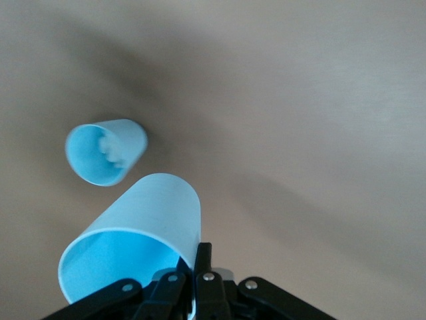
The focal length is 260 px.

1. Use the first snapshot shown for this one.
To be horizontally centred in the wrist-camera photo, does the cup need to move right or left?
Right
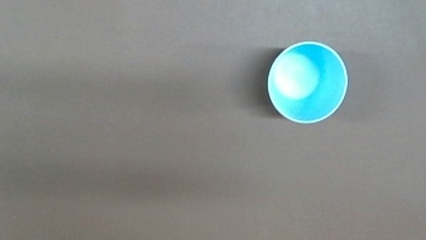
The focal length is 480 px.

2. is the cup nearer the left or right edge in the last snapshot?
Right
